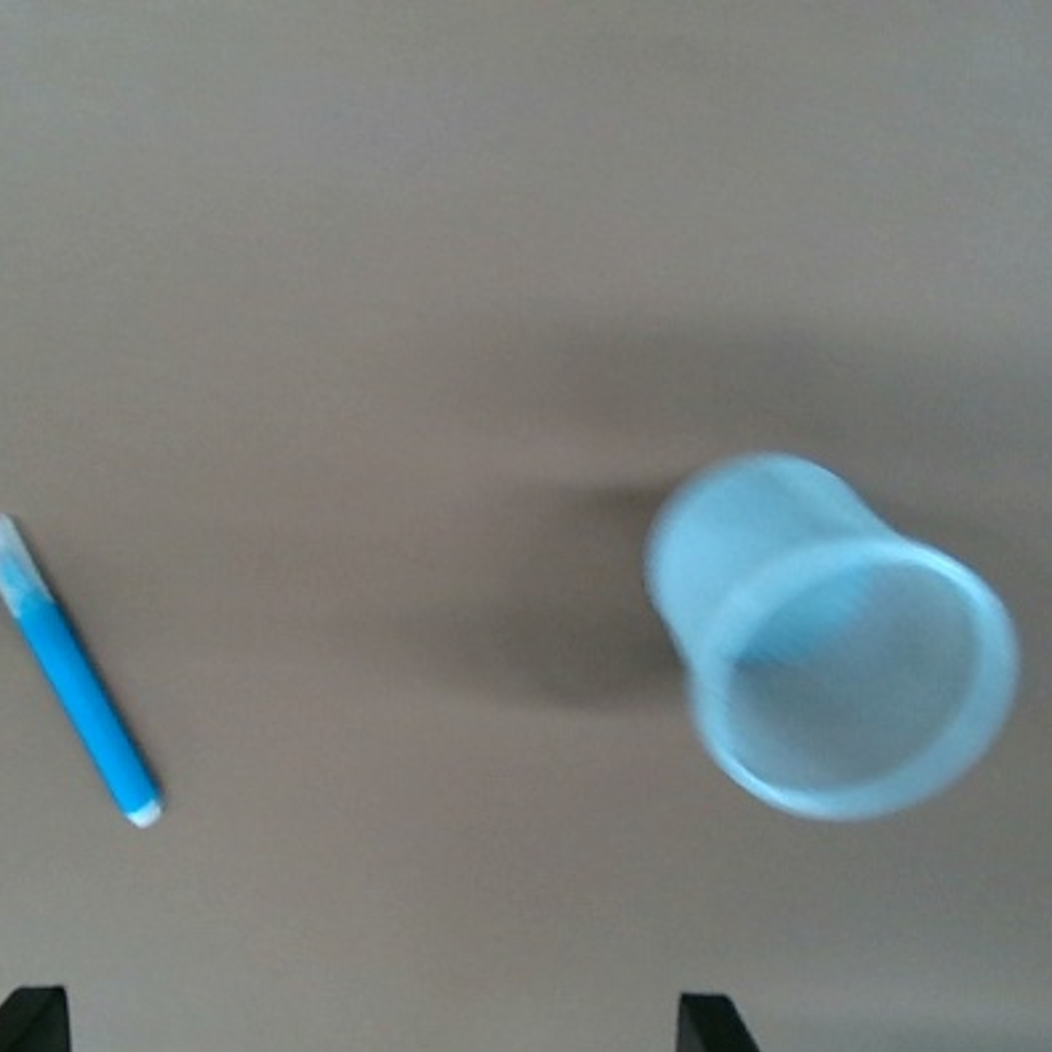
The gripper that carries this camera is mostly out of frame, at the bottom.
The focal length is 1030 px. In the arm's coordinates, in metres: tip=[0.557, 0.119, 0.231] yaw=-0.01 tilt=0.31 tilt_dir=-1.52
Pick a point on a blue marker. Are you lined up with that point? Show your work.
Blue marker: pixel (70, 672)
Going straight down, the gripper lands at: (404, 542)
Error right in the image ≈ -0.127 m
Error up in the image ≈ -0.047 m
Image right, in the arm's axes = (cos(yaw), sin(yaw)) = (cos(-0.01), sin(-0.01)) = (1.000, -0.010)
Image up, in the arm's axes = (-sin(yaw), cos(yaw)) = (0.010, 1.000)
Move = error right × image right + error up × image up = -0.127 × (1.000, -0.010) + (-0.047) × (0.010, 1.000) = (-0.127, -0.046) m
New position = tip + move = (0.557, 0.119) + (-0.127, -0.046) = (0.430, 0.073) m
Distance to move = √((-0.127)² + (-0.046)²) = 0.135 m
Lined up (within 0.02 m)? 0.135 ≥ 0.02, so no
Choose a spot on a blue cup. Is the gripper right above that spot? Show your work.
Blue cup: pixel (837, 667)
Going straight down, the gripper lands at: (404, 542)
Error right in the image ≈ 0.156 m
Error up in the image ≈ -0.041 m
Image right, in the arm's axes = (cos(yaw), sin(yaw)) = (cos(-0.01), sin(-0.01)) = (1.000, -0.010)
Image up, in the arm's axes = (-sin(yaw), cos(yaw)) = (0.010, 1.000)
Move = error right × image right + error up × image up = 0.156 × (1.000, -0.010) + (-0.041) × (0.010, 1.000) = (0.156, -0.043) m
New position = tip + move = (0.557, 0.119) + (0.156, -0.043) = (0.713, 0.076) m
Distance to move = √(0.156² + (-0.043)²) = 0.162 m
Lined up (within 0.02 m)? 0.162 ≥ 0.02, so no
